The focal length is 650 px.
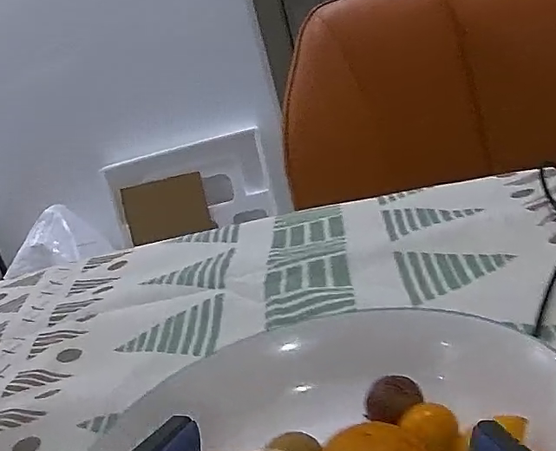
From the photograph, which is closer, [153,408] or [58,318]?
[153,408]

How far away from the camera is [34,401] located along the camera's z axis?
1.179 feet

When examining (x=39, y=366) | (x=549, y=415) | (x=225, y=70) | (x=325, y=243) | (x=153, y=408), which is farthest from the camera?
(x=225, y=70)

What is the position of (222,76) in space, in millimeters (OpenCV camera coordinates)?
(-150, -394, 1687)

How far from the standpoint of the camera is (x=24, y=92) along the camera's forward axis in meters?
1.75

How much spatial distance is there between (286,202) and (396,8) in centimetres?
105.1

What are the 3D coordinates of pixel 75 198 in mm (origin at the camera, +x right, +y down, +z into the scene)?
(-602, -87, 1858)

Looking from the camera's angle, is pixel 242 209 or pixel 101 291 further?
pixel 242 209

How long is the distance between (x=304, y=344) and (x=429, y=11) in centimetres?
57.2

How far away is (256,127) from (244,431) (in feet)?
4.90

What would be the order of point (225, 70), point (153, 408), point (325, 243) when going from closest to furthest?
point (153, 408) < point (325, 243) < point (225, 70)

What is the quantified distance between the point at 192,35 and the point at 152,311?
1347 millimetres

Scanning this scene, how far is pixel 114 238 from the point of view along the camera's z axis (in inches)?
72.50

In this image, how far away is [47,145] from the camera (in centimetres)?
180.5

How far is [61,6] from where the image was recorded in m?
1.65

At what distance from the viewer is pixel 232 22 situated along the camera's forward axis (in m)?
1.63

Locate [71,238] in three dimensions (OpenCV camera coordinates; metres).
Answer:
(-0.557, 0.028, 1.688)

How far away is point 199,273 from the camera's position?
46.6cm

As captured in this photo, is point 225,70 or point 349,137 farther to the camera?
point 225,70

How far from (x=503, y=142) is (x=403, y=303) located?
0.46m

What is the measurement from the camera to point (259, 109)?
5.601 ft

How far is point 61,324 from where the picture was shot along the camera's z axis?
1.490 feet

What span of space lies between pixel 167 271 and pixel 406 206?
0.621 feet
